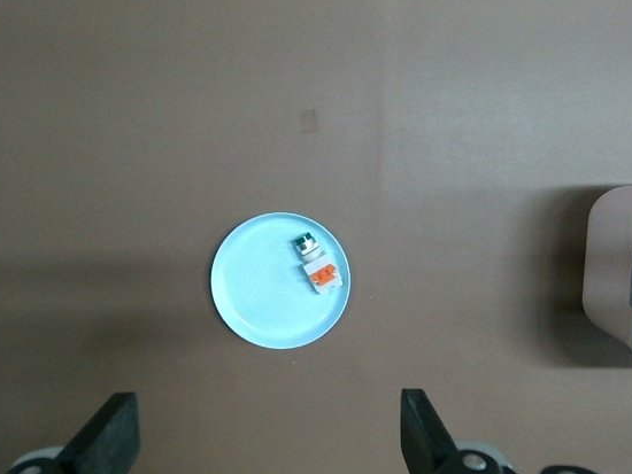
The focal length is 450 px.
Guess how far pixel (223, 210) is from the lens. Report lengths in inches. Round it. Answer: It's about 23 inches away.
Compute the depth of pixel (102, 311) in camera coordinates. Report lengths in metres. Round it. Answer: The depth is 0.60 metres.
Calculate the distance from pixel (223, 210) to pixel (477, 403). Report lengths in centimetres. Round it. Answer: About 45 centimetres apart.
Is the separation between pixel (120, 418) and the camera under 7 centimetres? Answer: No
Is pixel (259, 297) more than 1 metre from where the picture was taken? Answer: No
